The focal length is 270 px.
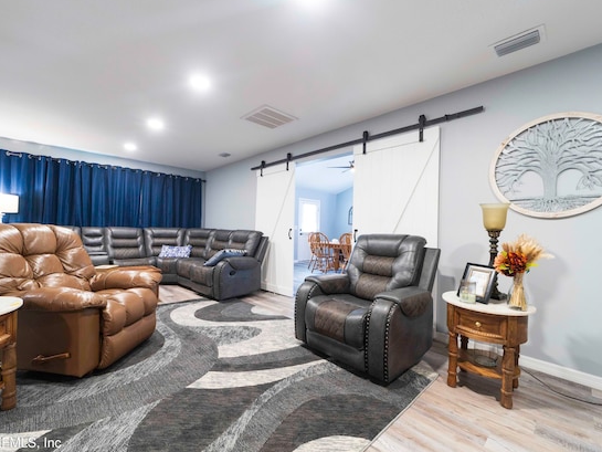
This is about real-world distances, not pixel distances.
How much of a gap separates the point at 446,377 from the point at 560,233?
1.37 m

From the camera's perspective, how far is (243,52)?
204 cm

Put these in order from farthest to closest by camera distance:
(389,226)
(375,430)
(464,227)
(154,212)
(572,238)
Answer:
1. (154,212)
2. (389,226)
3. (464,227)
4. (572,238)
5. (375,430)

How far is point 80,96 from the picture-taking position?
8.92ft

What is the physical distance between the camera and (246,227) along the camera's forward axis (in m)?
5.06

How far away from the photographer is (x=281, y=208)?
433 centimetres

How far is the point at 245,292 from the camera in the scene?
4002 mm

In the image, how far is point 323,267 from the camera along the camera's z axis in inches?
262

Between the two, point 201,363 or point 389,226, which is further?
point 389,226

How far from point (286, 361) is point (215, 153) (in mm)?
3847

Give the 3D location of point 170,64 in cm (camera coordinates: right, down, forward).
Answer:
(-106, -131, 219)

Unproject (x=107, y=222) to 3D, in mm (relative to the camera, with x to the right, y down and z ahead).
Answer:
(-3682, -62, 5066)

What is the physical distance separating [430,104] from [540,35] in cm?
95

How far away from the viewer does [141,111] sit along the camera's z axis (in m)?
3.07

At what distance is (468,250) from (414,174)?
90 centimetres

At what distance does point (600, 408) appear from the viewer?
1715 mm

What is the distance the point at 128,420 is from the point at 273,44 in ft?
8.17

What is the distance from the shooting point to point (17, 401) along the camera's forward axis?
150 cm

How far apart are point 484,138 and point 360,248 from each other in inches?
56.7

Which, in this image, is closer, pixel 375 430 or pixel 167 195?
pixel 375 430

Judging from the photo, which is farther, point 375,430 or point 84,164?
point 84,164

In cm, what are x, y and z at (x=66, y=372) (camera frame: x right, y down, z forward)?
(-150, 94, 169)

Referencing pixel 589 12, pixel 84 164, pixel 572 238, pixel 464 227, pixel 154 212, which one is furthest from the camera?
pixel 154 212
